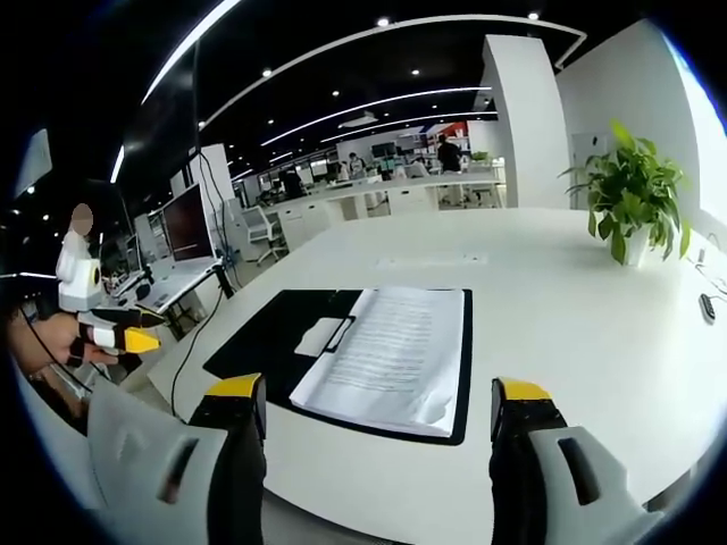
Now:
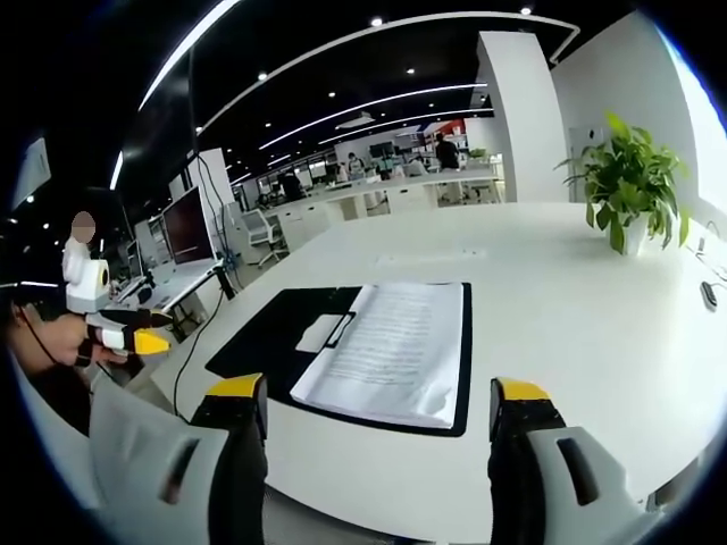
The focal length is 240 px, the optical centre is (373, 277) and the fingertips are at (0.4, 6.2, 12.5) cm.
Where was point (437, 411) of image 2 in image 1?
[437, 420]
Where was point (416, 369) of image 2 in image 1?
[416, 377]
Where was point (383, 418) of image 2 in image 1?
[383, 425]
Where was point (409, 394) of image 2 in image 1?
[409, 402]
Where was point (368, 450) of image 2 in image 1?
[368, 457]
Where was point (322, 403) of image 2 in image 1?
[321, 409]
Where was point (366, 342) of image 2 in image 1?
[365, 348]
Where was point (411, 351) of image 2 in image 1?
[412, 358]
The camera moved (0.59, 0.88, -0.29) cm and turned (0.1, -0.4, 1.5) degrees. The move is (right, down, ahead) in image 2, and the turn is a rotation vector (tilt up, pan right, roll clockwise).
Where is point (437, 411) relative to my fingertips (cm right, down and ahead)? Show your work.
Match in image 1: (437, 420)
Lens distortion: too large to triangulate
Estimated depth: about 22.3 cm
Right of the camera: about 6.9 cm
Down from the camera: about 14.4 cm
From the fingertips = (right, down, depth) - fingertips = (6.9, 14.4, 22.3) - (0.4, 6.2, 12.5) = (6.5, 8.2, 9.8) cm
Between the fingers? no
